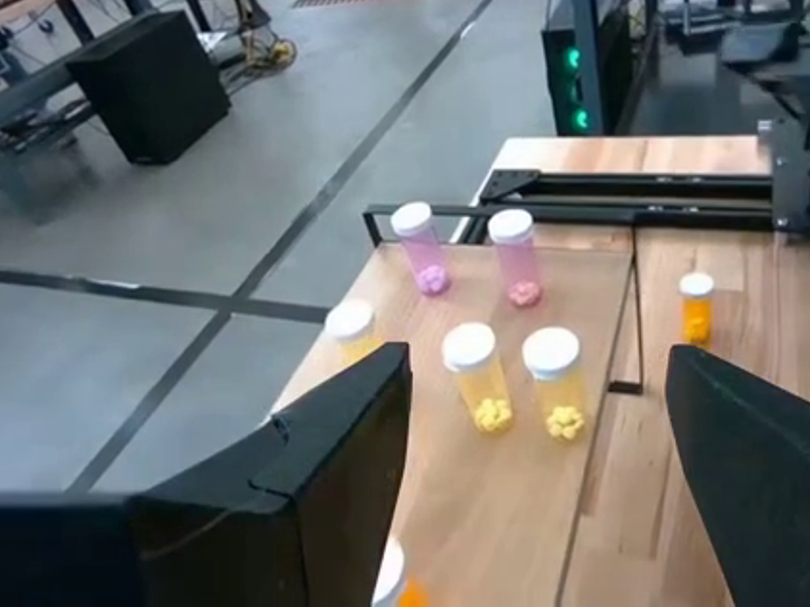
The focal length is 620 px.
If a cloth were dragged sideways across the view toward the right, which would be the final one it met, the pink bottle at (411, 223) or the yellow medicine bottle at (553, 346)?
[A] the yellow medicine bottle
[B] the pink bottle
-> A
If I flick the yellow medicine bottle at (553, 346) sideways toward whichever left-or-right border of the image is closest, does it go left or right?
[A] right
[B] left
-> A
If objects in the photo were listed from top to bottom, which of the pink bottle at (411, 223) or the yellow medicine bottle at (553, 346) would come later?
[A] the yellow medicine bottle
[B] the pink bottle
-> A
